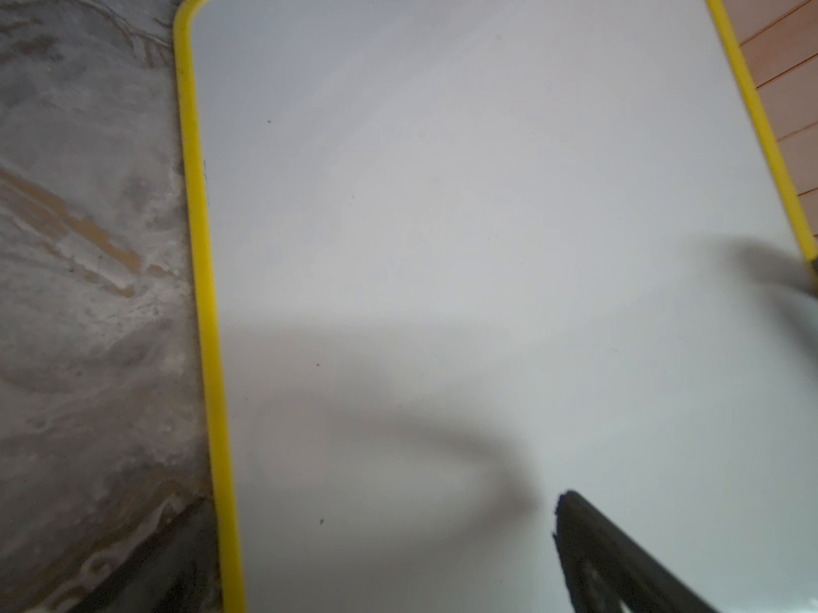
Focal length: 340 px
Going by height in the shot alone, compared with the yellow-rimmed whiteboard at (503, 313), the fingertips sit lower.
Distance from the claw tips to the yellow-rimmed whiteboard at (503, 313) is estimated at 6.3 cm.
